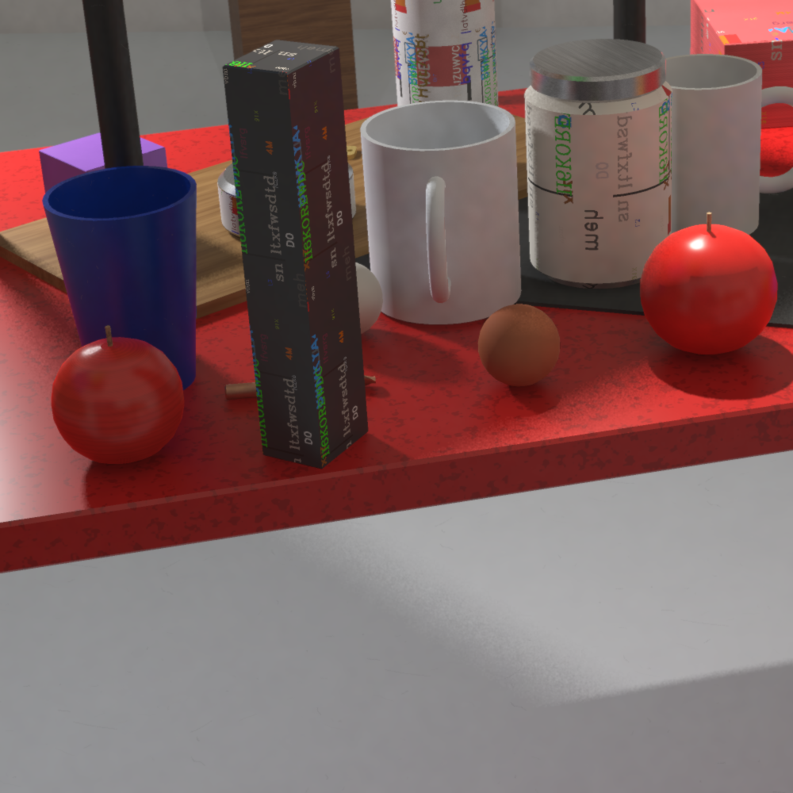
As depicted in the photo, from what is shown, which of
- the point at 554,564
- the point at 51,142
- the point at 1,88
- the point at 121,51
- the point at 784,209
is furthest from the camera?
the point at 1,88

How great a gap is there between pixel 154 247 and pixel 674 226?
13.61 inches

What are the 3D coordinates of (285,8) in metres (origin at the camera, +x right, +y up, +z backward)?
(-0.190, 0.668, -3.338)

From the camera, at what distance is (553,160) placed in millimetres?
1088

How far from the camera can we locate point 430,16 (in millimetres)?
1204

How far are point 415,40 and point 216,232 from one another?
174mm

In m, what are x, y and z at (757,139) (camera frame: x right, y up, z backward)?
(0.216, 0.153, -1.158)

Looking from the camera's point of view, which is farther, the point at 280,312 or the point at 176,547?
the point at 176,547

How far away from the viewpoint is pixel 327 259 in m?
0.92

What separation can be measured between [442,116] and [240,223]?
24.6cm

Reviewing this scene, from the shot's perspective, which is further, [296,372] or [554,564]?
[554,564]

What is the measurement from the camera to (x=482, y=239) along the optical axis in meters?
1.07

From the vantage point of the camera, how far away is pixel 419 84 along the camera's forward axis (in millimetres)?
1228

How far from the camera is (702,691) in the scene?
1.92m

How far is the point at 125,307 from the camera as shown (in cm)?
99.6

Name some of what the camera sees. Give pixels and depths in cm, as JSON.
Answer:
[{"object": "jar", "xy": [598, 160], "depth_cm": 107.7}, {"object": "box", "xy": [297, 248], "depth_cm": 89.7}]

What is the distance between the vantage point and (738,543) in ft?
7.09

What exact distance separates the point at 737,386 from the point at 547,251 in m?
0.17
